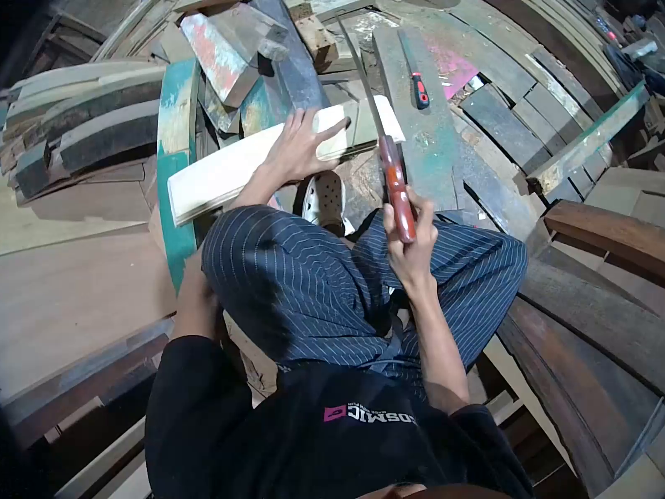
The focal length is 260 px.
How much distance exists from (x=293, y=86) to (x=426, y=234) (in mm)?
435

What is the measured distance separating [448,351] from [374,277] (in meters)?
0.217

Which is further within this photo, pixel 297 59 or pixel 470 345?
pixel 297 59

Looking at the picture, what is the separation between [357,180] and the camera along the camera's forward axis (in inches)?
25.46

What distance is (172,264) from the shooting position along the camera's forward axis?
568 millimetres

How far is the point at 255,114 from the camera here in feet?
1.578

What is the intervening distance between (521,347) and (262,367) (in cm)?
70.1

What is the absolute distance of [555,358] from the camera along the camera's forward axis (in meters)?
0.301

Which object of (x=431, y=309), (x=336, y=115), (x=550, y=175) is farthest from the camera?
(x=550, y=175)

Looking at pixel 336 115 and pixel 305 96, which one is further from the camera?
pixel 305 96

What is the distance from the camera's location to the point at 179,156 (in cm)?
52.4

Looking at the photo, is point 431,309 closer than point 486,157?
Yes

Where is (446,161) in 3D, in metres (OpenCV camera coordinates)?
(0.255, -0.200, 0.513)

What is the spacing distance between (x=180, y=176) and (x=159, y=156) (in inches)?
7.78

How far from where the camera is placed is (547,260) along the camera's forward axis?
18.64 inches

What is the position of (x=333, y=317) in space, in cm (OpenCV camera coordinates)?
(0.1, 9.2, 34.1)

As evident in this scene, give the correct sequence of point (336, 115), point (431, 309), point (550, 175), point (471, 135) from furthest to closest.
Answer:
point (471, 135) → point (550, 175) → point (336, 115) → point (431, 309)

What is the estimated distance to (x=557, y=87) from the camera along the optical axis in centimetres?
47.3

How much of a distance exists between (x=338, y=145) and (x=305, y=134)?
0.065 m

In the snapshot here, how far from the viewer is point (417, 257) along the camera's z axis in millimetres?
321

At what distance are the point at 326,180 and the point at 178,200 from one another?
0.327 meters

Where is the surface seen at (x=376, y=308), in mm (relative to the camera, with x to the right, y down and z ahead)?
(91, 124, 520)

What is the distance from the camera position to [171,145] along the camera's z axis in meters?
0.520
